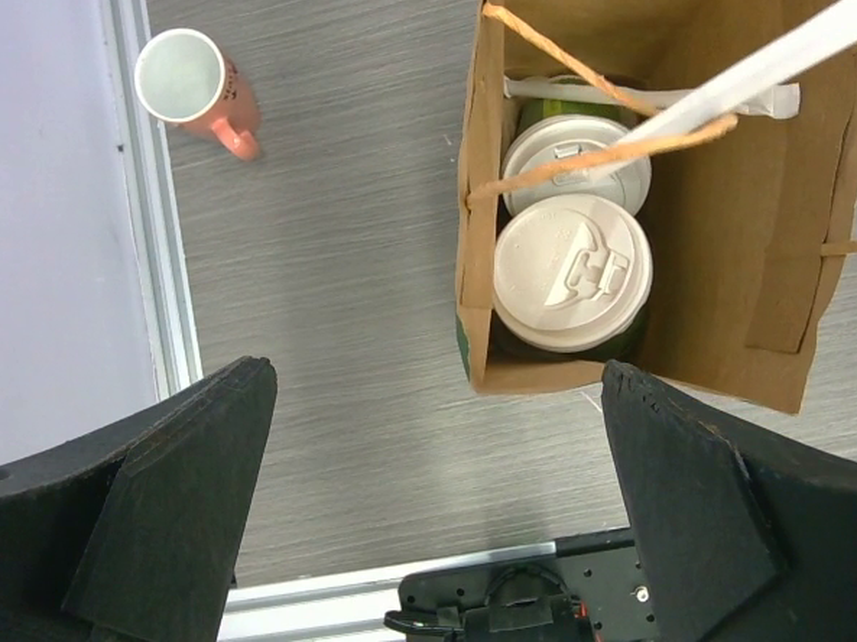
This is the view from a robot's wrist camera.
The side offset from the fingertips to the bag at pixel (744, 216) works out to 13.8 centimeters right.
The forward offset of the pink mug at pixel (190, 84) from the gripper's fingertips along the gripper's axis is 32.1 centimeters.
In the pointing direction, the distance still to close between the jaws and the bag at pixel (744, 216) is 10.8 centimeters.
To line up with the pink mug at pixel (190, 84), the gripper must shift left.
